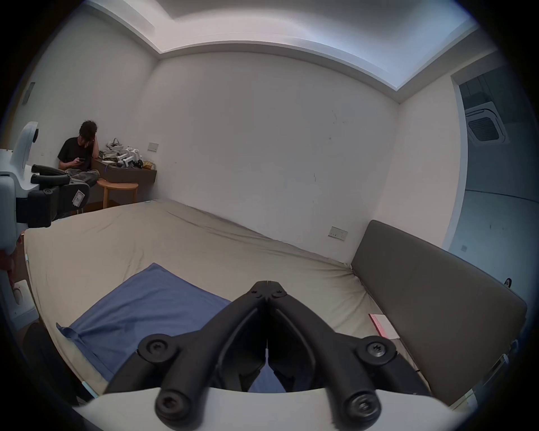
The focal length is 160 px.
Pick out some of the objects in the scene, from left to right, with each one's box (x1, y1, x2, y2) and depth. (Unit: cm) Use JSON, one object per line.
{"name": "white wall socket", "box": [328, 226, 348, 241], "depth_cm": 138.4}
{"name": "pink and white book", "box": [369, 313, 400, 339], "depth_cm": 56.8}

